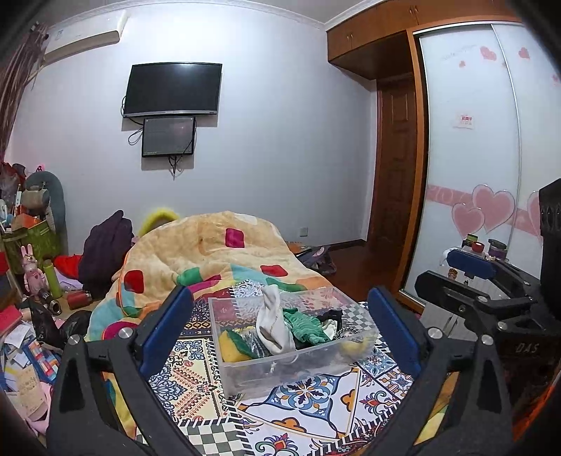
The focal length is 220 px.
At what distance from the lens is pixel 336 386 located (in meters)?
0.242

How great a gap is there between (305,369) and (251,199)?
5.262 ft

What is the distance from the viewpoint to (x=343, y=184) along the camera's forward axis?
2.152 m

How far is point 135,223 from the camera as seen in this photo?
138.6 centimetres

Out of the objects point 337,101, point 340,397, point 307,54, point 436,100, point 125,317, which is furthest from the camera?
point 337,101

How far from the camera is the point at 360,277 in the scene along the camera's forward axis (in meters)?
1.786

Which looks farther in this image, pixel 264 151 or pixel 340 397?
pixel 264 151

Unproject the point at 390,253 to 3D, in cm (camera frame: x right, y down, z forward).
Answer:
(117.3, 28.6, 208.3)

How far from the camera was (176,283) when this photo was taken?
671mm

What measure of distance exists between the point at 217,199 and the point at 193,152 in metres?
0.427

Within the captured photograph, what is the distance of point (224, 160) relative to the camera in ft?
5.178

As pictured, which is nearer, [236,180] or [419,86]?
[419,86]

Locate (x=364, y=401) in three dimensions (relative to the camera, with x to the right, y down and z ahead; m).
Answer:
(0.115, 0.241, 0.207)

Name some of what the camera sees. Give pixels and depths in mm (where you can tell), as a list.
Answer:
- sock (272, 324): 264 mm
- sponge (231, 346): 238 mm
- patterned cloth (309, 414)
- quilt (210, 253): 801 mm
- clear plastic bin (245, 368)
- knitted cloth (305, 326): 302 mm

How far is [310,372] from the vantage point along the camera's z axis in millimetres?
255

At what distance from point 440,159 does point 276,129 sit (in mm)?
1285

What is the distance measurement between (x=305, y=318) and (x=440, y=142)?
4.300ft

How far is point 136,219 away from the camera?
1.384 meters
